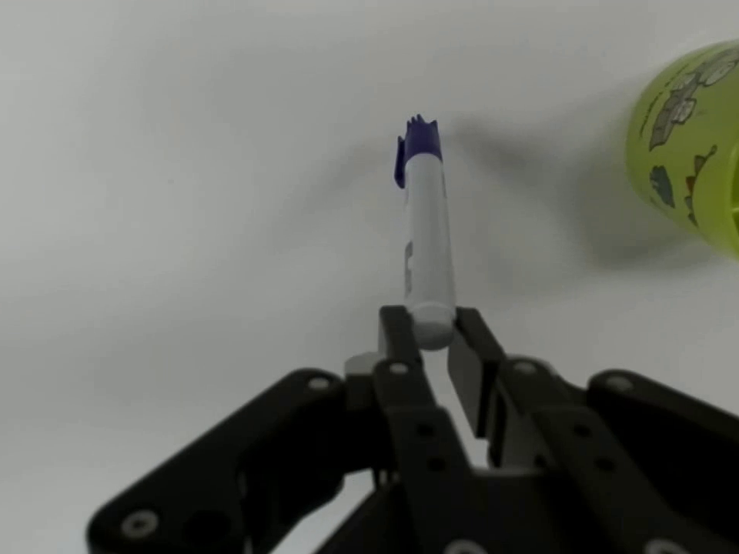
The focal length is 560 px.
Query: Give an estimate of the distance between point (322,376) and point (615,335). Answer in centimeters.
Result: 24.8 cm
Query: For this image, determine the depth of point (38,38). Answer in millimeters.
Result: 284 mm
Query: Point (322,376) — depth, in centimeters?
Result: 12.2 cm
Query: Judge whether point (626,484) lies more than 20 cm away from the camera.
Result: nope
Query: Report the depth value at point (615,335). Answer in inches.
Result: 12.7 in
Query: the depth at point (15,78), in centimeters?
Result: 29.2 cm
